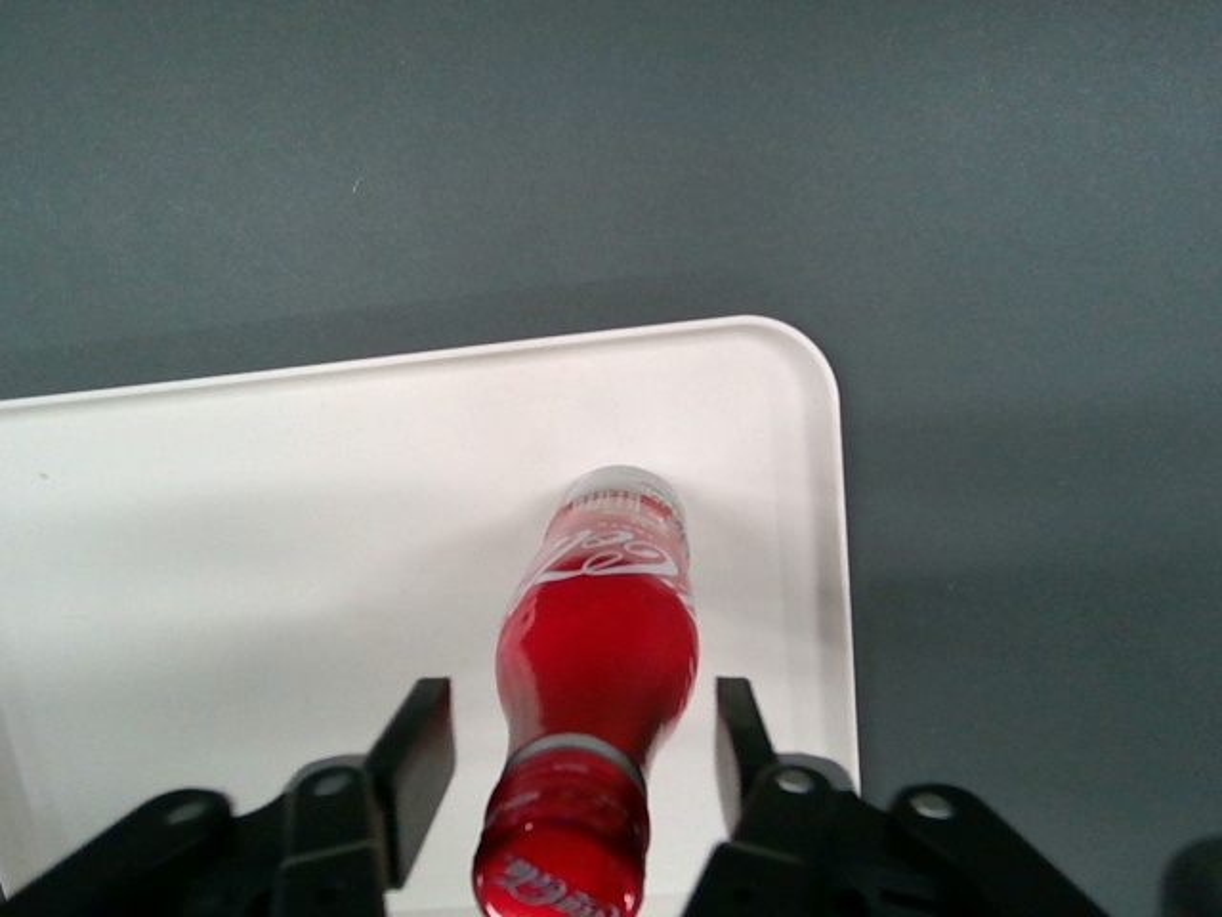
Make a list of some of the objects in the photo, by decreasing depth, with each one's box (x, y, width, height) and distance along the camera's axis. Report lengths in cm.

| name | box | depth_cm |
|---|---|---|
| white tray | [0, 317, 859, 598] | 30.6 |
| red plastic bottle | [474, 466, 225, 451] | 15.9 |

